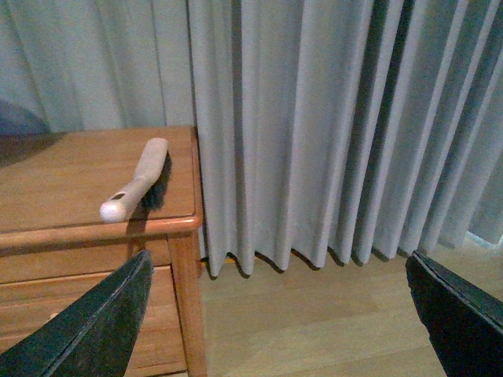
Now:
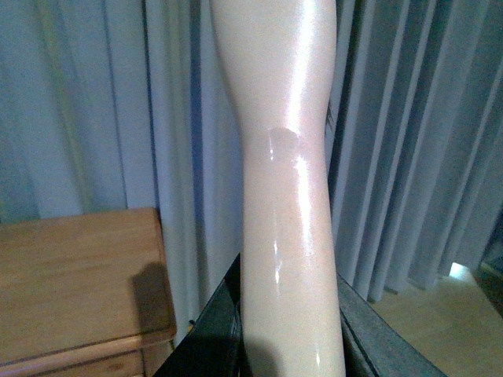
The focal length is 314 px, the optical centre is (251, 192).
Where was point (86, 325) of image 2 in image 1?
hidden
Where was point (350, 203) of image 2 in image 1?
[406, 136]
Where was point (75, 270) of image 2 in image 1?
[109, 168]
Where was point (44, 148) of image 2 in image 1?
[85, 52]
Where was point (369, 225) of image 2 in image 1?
[427, 166]
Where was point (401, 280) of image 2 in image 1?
[460, 234]
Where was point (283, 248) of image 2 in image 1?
out of view
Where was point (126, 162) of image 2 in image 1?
[165, 73]
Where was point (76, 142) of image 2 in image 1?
[116, 51]
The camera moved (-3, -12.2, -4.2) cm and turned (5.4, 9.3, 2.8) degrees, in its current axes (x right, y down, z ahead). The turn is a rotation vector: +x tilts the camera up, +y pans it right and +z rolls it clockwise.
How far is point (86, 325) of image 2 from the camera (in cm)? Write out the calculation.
Same point in image 1: hidden, so can't triangulate
Estimated depth ≈ 46.7 cm
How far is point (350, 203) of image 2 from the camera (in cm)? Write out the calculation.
Same point in image 1: (406, 136)
Lens distortion: small
Corrected for the turn = (406, 136) rotated by (-5.4, -9.3, -2.8) degrees = (343, 163)
Parallax in y = 163 − 203 = -40 px
Pixels from centre = 163 − 192 = -29 px
Depth = (focal length × move down − pixels from centre × move ahead) ÷ parallax = (314 × (-12.2) − (-29) × (-4.2)) ÷ (-40) = (-3830.8 − 121.8) ÷ (-40) = -3952.6 ÷ (-40) = 98.8 cm
